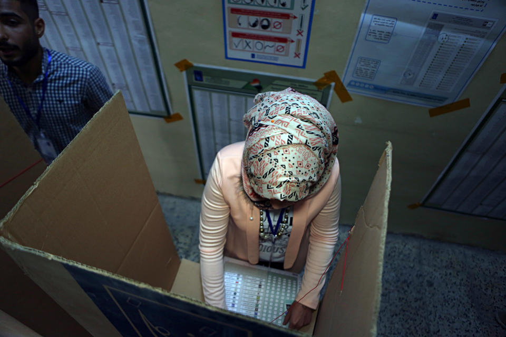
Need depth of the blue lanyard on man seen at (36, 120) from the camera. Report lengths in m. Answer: 1.222 m.
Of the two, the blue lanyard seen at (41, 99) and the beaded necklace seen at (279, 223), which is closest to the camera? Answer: The beaded necklace.
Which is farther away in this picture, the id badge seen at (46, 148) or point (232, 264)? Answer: The id badge seen at (46, 148).
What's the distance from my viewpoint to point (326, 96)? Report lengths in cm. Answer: 120.5 cm.
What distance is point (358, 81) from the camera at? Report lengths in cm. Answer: 114.1 cm.
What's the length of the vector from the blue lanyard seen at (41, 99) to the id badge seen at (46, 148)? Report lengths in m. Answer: 0.200 m.
